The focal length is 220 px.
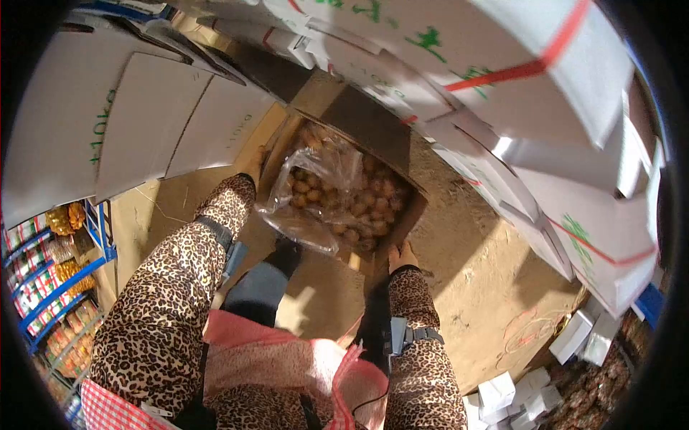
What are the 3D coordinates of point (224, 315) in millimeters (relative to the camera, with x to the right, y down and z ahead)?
(-249, 214, 401)

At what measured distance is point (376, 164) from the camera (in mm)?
608

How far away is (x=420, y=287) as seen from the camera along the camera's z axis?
40.3 centimetres

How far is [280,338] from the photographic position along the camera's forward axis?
432 mm

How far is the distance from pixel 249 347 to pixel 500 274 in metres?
1.051

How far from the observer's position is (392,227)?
616mm

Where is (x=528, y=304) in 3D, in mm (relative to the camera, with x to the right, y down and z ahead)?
(1131, 521, 876)

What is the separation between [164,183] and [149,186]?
0.298 feet

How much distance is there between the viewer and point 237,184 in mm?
385

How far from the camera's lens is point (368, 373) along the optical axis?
0.408 meters

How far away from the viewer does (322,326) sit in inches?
40.06

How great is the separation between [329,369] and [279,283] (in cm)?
28.6

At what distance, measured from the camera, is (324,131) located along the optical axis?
0.527 metres

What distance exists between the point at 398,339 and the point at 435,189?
0.582 metres

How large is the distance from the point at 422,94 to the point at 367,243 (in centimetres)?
45.7

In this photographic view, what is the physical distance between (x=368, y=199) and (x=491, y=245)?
62.8 centimetres

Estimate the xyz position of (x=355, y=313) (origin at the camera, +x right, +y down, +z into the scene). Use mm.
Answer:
(74, 440, 950)

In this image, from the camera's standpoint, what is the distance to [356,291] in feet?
2.987
